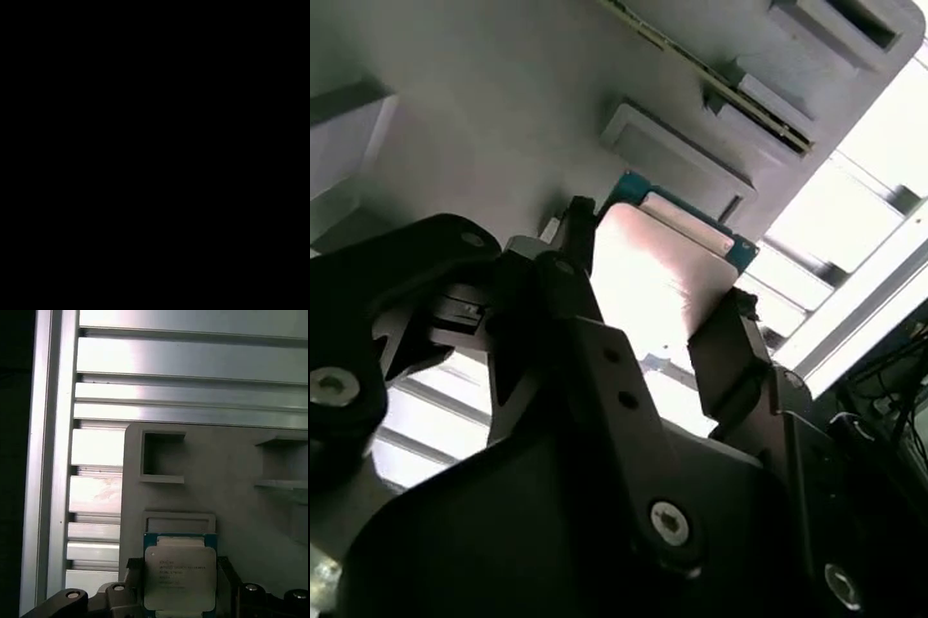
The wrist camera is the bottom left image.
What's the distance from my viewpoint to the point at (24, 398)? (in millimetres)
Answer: 1068 mm.
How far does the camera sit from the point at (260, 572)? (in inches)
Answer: 8.1 in.
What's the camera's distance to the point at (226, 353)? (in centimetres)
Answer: 21.9 cm.
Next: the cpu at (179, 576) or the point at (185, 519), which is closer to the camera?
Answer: The cpu at (179, 576).
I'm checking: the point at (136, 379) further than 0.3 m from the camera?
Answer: No.
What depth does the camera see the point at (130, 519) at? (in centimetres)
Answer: 20.9 cm.
